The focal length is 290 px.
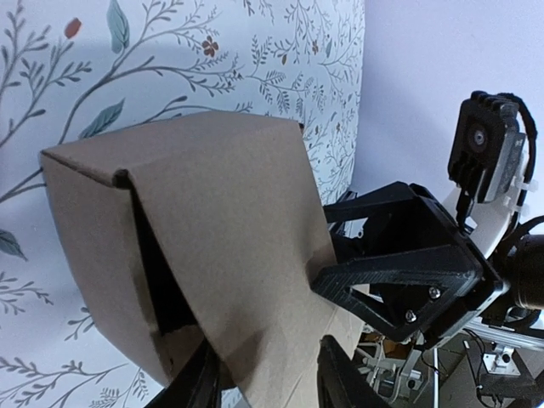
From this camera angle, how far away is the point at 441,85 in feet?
1.569

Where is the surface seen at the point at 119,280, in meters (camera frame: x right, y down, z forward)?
(-0.047, 0.025, 0.079)

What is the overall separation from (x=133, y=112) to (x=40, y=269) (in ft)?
0.286

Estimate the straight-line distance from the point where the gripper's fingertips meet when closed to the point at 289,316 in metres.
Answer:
0.019

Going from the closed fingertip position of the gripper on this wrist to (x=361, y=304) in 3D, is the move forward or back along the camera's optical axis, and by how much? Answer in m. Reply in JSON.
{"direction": "forward", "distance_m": 0.044}

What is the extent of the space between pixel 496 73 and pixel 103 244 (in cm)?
65.7

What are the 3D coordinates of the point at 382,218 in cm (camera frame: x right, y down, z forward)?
(7.1, 1.2, 17.4)

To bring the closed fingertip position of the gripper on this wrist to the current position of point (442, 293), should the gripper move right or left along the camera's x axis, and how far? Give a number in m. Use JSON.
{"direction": "right", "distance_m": 0.087}

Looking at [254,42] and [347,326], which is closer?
[347,326]

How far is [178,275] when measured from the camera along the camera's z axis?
0.070 meters

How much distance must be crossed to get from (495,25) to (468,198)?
0.533 meters

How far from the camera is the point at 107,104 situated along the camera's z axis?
0.114 meters

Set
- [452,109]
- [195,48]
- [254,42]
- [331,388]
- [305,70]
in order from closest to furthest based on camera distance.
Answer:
1. [331,388]
2. [195,48]
3. [254,42]
4. [305,70]
5. [452,109]

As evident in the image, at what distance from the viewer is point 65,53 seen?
0.088 metres

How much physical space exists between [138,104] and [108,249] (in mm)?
84

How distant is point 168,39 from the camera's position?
13.3 cm

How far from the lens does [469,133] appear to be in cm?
12.7

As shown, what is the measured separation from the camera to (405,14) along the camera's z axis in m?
0.462

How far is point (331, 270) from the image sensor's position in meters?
0.125

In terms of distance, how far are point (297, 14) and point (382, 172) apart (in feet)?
1.411

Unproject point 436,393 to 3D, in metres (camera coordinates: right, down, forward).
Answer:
(0.438, 0.507, 0.556)

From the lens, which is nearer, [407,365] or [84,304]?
[84,304]

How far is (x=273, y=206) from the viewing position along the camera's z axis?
11.0 cm

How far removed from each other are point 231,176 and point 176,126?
4.9 cm

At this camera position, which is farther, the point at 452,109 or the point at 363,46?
the point at 363,46

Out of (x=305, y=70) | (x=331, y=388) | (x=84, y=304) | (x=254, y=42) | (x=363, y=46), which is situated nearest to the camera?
(x=331, y=388)

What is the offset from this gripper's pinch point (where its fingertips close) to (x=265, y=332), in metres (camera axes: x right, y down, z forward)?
(-0.002, -0.006, 0.002)
